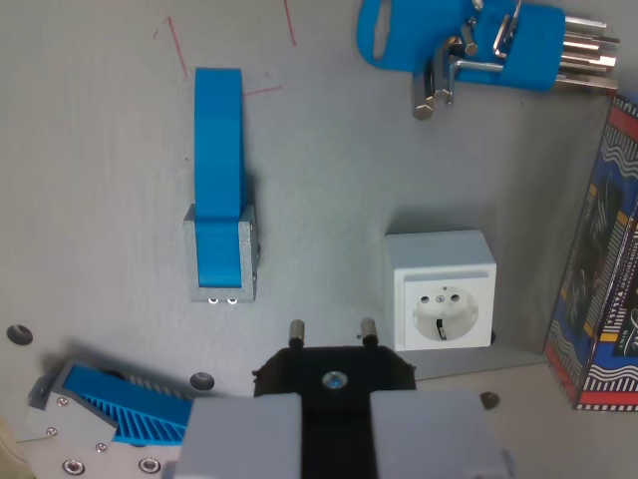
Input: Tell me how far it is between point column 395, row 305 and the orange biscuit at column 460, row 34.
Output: Orange biscuit not visible
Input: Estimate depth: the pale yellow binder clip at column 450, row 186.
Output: Not visible
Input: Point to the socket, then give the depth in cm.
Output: column 440, row 288, 37.7 cm
